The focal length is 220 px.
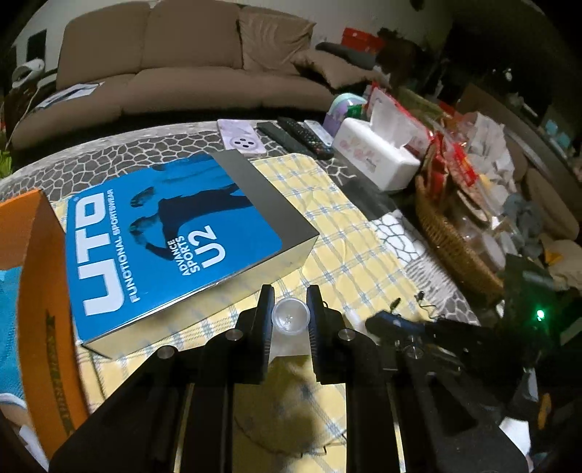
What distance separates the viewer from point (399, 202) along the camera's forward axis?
405mm

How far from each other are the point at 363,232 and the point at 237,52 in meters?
1.394

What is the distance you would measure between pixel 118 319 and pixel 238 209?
0.453 feet

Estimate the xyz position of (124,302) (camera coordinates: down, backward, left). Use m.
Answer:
(0.047, -0.117, 0.112)

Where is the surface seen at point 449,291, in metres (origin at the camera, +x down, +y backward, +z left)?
(0.093, -0.286, -0.260)

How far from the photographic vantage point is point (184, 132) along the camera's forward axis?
0.384 meters

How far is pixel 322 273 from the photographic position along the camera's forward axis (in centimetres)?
25.0

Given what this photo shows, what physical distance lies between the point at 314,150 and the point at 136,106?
723 mm

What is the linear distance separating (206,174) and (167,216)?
71mm

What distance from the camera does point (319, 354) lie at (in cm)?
7.1

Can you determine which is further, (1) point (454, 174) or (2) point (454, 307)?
(1) point (454, 174)

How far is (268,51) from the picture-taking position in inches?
41.48

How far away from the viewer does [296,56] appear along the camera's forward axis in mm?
1122

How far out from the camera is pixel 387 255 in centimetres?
29.6

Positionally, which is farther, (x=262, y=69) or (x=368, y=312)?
(x=262, y=69)

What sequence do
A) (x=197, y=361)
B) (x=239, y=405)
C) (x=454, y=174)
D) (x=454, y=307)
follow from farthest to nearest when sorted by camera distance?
(x=454, y=174)
(x=454, y=307)
(x=239, y=405)
(x=197, y=361)

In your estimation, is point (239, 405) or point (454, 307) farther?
point (454, 307)

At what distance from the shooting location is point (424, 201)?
1.090 feet

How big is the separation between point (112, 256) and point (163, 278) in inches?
1.94

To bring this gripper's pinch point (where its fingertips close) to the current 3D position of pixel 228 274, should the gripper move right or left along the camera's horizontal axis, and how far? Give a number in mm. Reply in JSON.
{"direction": "left", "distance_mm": 43}

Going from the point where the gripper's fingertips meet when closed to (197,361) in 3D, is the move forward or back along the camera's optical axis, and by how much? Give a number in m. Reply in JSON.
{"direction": "back", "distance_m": 0.064}

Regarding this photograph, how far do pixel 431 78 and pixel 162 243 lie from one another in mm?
3156

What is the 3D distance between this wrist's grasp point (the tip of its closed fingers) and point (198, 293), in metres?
0.064

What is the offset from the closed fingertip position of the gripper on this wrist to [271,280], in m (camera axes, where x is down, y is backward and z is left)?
(0.011, -0.085, 0.017)

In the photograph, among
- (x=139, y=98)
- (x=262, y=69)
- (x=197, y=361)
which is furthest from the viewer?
(x=262, y=69)

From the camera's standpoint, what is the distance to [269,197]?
0.225m

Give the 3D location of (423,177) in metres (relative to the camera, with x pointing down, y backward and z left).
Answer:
(-0.115, -0.388, -0.275)
